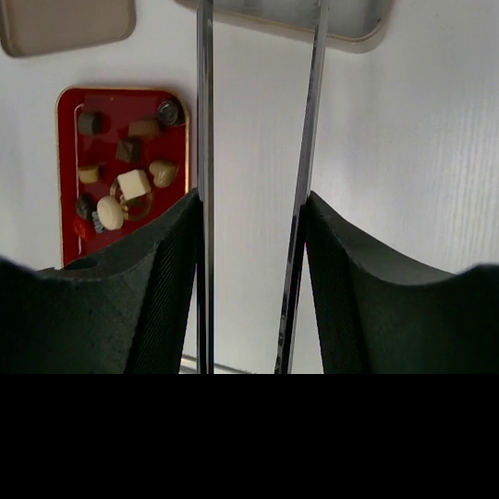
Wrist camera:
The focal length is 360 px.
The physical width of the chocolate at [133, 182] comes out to 33 mm.
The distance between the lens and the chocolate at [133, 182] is 376 mm.
